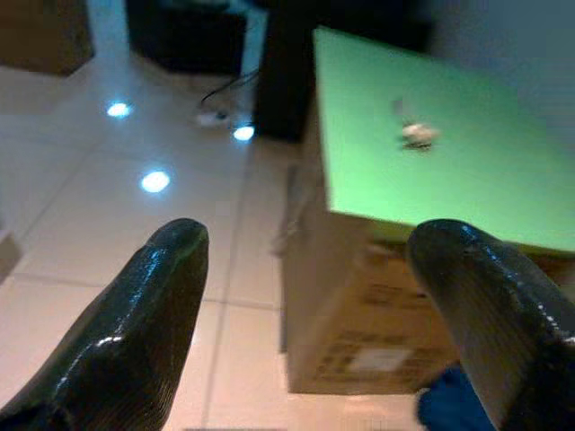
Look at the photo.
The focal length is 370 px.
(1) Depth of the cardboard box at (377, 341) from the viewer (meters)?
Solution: That's 0.578 meters.
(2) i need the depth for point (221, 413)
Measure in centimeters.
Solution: I'd estimate 69.7 centimeters.
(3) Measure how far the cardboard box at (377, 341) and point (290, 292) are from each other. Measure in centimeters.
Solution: About 28.4 centimeters apart.
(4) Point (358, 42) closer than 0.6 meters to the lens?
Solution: nope
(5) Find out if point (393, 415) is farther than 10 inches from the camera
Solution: yep
